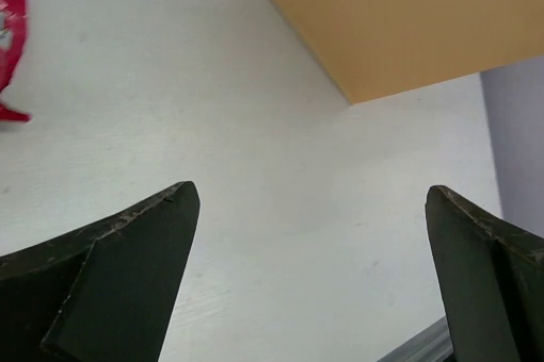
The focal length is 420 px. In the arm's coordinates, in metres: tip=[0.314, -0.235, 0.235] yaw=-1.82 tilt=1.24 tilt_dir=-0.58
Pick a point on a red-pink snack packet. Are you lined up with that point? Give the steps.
Red-pink snack packet: at (9, 4)
Spot straight below the gripper: (112, 216)
Gap right in the image ≈ -0.082 m
Gap up in the image ≈ 0.134 m
Image right, in the arm's axes = (cos(yaw), sin(yaw)) = (cos(-1.82), sin(-1.82)) = (-0.247, -0.969)
Image up, in the arm's axes = (-sin(yaw), cos(yaw)) = (0.969, -0.247)
Move = gap right · image right + gap up · image up = -0.082 · (-0.247, -0.969) + 0.134 · (0.969, -0.247) = (0.150, 0.046) m
New position = tip + move = (0.314, -0.235) + (0.150, 0.046) = (0.464, -0.189) m
Distance to move = √(0.150² + 0.046²) = 0.157 m
Lined up (within 0.02 m)? 0.157 ≥ 0.02, so no
